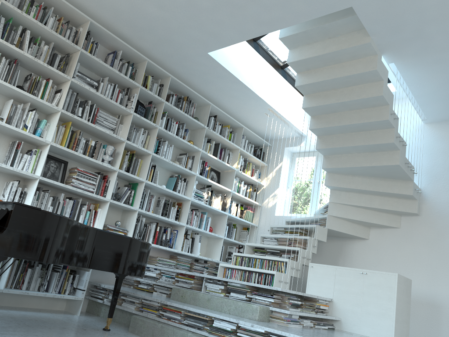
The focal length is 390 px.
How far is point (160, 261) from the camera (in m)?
5.257
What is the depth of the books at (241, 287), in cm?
388.0
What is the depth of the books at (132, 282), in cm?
487.6
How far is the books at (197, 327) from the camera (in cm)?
344.5
